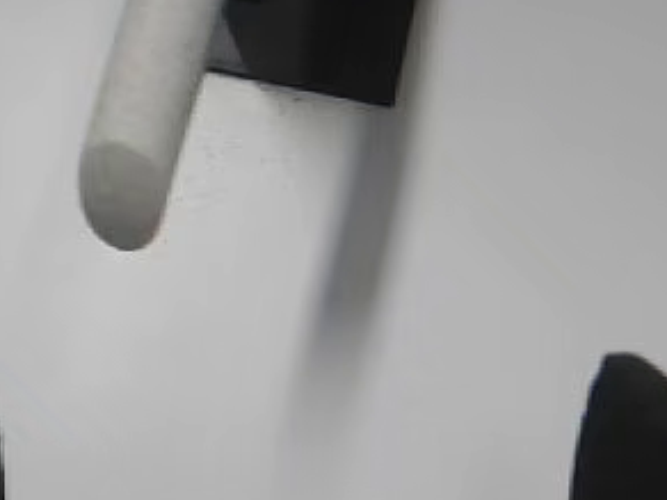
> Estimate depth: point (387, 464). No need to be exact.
The distance from the camera to point (387, 464) comes out to 14 in.
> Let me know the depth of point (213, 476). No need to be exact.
The camera sees point (213, 476) at a depth of 14 in.
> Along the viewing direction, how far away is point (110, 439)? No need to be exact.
Along the camera's viewing axis, point (110, 439) is 14 in out.
